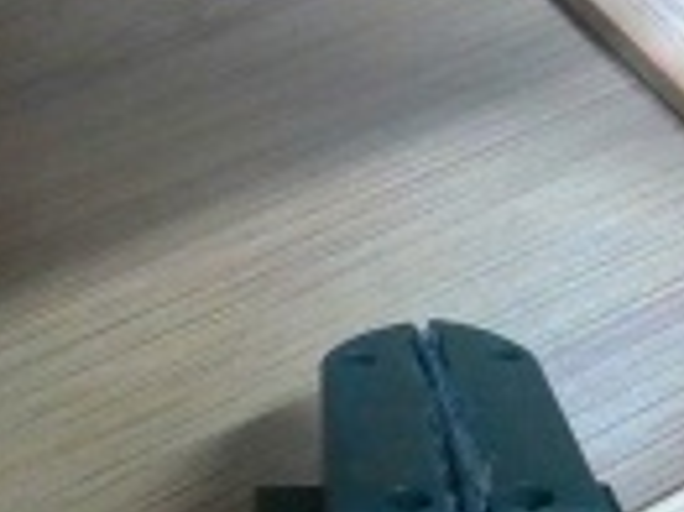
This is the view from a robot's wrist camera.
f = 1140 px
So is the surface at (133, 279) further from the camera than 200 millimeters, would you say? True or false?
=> False.
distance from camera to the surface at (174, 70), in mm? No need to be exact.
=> About 150 millimeters.
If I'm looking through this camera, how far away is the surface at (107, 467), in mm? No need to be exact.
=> About 113 millimeters.
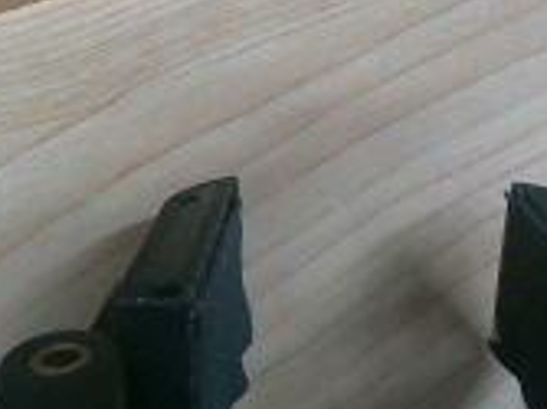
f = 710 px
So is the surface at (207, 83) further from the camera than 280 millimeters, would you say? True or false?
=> False.
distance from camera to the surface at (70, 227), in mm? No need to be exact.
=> About 114 millimeters.
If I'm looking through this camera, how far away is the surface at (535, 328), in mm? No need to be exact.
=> About 83 millimeters.
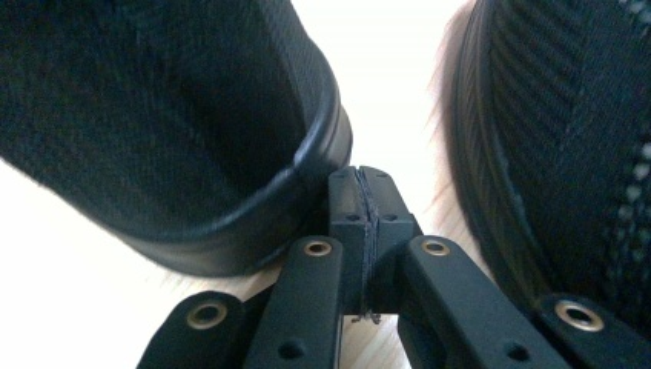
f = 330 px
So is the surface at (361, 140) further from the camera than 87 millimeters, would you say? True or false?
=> True.
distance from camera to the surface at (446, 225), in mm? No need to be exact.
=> About 111 millimeters.
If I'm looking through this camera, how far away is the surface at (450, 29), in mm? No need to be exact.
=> About 139 millimeters.
